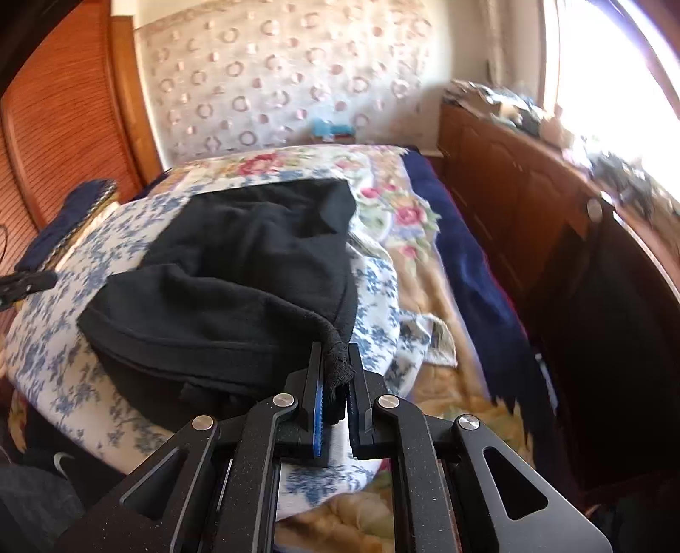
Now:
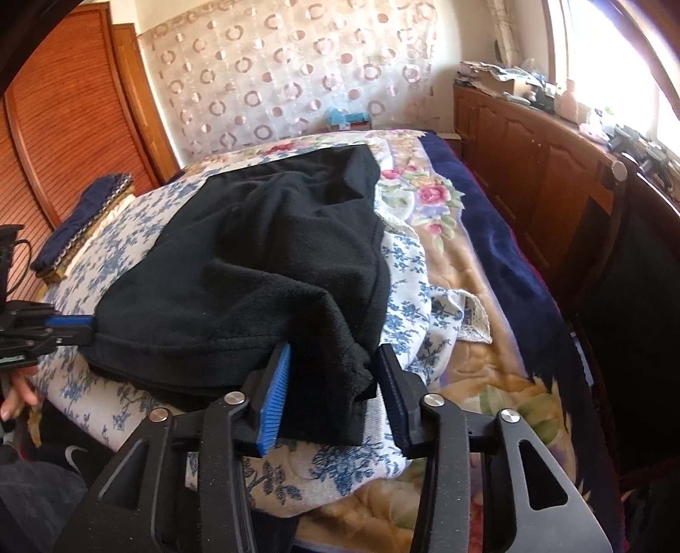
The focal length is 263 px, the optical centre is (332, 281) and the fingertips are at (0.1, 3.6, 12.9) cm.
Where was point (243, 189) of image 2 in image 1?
[226, 215]
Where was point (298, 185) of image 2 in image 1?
[279, 218]
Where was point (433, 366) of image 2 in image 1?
[398, 387]
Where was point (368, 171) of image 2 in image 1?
[344, 207]
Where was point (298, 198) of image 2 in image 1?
[277, 233]
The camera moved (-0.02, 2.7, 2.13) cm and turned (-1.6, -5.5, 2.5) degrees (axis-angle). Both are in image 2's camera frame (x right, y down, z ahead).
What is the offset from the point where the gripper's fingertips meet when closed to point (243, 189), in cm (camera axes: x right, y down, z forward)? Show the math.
Match in image 1: (226, 215)
Lens distortion: too large to triangulate
Depth ≈ 28.0 cm
Right of the camera ≈ -10.3 cm
Down from the camera ≈ -10.8 cm
Offset = (right, down, depth) - fingertips = (-10.3, -10.8, 28.0) - (0.1, 3.6, 12.9) = (-10.4, -14.4, 15.1) cm
Between the fingers? no
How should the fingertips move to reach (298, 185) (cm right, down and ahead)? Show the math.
Match in image 1: (279, 218)
Lens distortion: too large to triangulate
Depth ≈ 24.1 cm
Right of the camera ≈ -3.2 cm
Down from the camera ≈ -9.3 cm
Offset = (right, down, depth) - fingertips = (-3.2, -9.3, 24.1) - (0.1, 3.6, 12.9) = (-3.3, -12.9, 11.2) cm
Between the fingers? no
